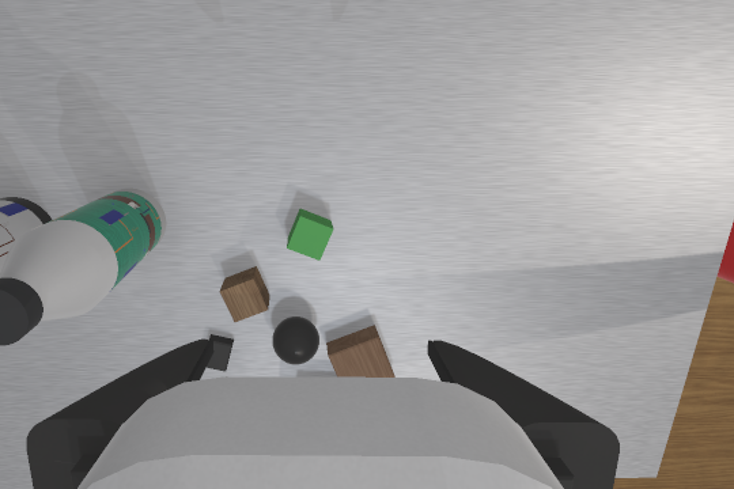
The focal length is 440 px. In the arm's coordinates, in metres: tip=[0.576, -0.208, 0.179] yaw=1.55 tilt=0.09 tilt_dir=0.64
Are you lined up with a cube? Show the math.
Cube: pixel (310, 234)
Going straight down, the gripper lands at: (305, 202)
Offset right in the image ≈ 0.003 m
Offset up in the image ≈ -0.021 m
Image right, in the arm's axes = (cos(yaw), sin(yaw)) = (cos(1.55), sin(1.55)) = (0.021, 1.000)
Image up, in the arm's axes = (-sin(yaw), cos(yaw)) = (-1.000, 0.021)
Move = offset right · image right + offset up · image up = 0.003 · (0.021, 1.000) + (-0.021) · (-1.000, 0.021) = (0.021, 0.003) m
Goal = tip + move = (0.576, -0.208) + (0.021, 0.003) = (0.597, -0.205) m
Length of the move = √(0.021² + 0.003²) = 0.021 m
Lined up (within 0.02 m)? 0.021 ≥ 0.02, so no
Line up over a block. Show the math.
Block: pixel (359, 355)
Going straight down, the gripper lands at: (305, 202)
Offset right in the image ≈ 0.047 m
Offset up in the image ≈ -0.137 m
Image right, in the arm's axes = (cos(yaw), sin(yaw)) = (cos(1.55), sin(1.55)) = (0.021, 1.000)
Image up, in the arm's axes = (-sin(yaw), cos(yaw)) = (-1.000, 0.021)
Move = offset right · image right + offset up · image up = 0.047 · (0.021, 1.000) + (-0.137) · (-1.000, 0.021) = (0.138, 0.044) m
Goal = tip + move = (0.576, -0.208) + (0.138, 0.044) = (0.714, -0.164) m
Length of the move = √(0.138² + 0.044²) = 0.145 m
Lined up before moving (within 0.02 m)? 0.145 ≥ 0.02, so no
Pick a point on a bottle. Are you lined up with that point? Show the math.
Bottle: pixel (65, 266)
Going straight down, the gripper lands at: (305, 202)
Offset right in the image ≈ -0.133 m
Offset up in the image ≈ -0.003 m
Image right, in the arm's axes = (cos(yaw), sin(yaw)) = (cos(1.55), sin(1.55)) = (0.021, 1.000)
Image up, in the arm's axes = (-sin(yaw), cos(yaw)) = (-1.000, 0.021)
Move = offset right · image right + offset up · image up = -0.133 · (0.021, 1.000) + (-0.003) · (-1.000, 0.021) = (0.000, -0.133) m
Goal = tip + move = (0.576, -0.208) + (0.000, -0.133) = (0.576, -0.341) m
Length of the move = √(0.000² + (-0.133)²) = 0.133 m
Lined up (within 0.02 m)? 0.133 ≥ 0.02, so no
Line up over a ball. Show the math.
Ball: pixel (295, 340)
Going straight down, the gripper lands at: (305, 202)
Offset right in the image ≈ -0.011 m
Offset up in the image ≈ -0.112 m
Image right, in the arm's axes = (cos(yaw), sin(yaw)) = (cos(1.55), sin(1.55)) = (0.021, 1.000)
Image up, in the arm's axes = (-sin(yaw), cos(yaw)) = (-1.000, 0.021)
Move = offset right · image right + offset up · image up = -0.011 · (0.021, 1.000) + (-0.112) · (-1.000, 0.021) = (0.112, -0.013) m
Goal = tip + move = (0.576, -0.208) + (0.112, -0.013) = (0.688, -0.221) m
Length of the move = √(0.112² + (-0.013)²) = 0.113 m
Lined up before moving (within 0.02 m)? 0.113 ≥ 0.02, so no
